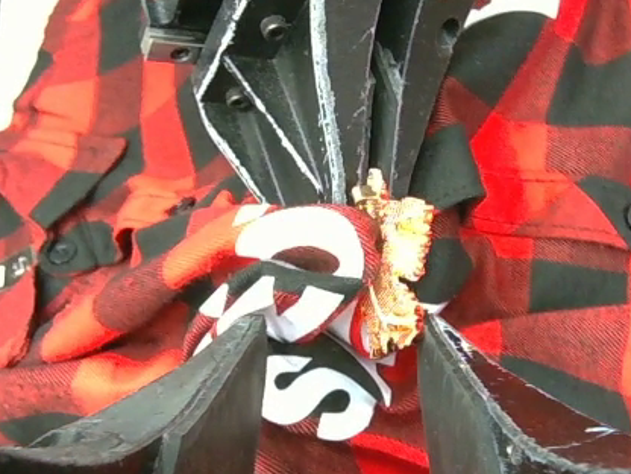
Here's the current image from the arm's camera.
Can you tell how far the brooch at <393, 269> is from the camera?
Maybe 14.4 centimetres.
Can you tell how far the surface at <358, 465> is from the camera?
Maybe 19.2 centimetres.
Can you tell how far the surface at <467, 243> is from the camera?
Maybe 20.4 centimetres.
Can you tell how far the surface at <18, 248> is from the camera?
Maybe 30.1 centimetres.
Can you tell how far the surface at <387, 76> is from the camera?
Maybe 15.6 centimetres.
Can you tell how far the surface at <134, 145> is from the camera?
Maybe 28.8 centimetres.
